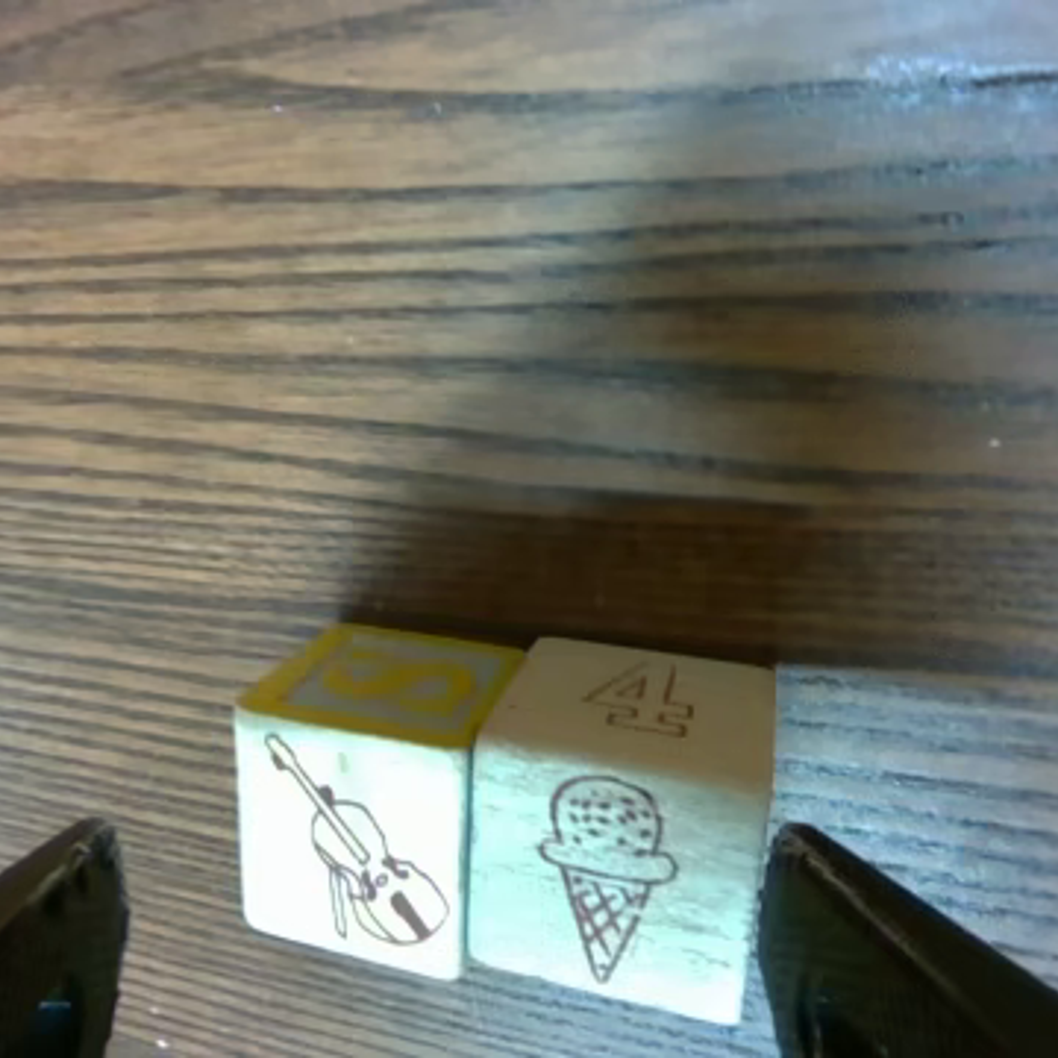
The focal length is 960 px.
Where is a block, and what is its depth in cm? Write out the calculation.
Position in the image: (627, 739)
Edge pixels: (596, 991), (640, 650)
Apparent size = sqrt((640 - 596)^2 + (991 - 650)^2) = 344 px
Physical size ≈ 3.9 cm
Depth = focal length * physical size / apparent size = 960 * 3.9 / 344 = 10.9 cm
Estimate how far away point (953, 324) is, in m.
0.102
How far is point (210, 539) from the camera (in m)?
0.142
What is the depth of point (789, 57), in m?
0.101
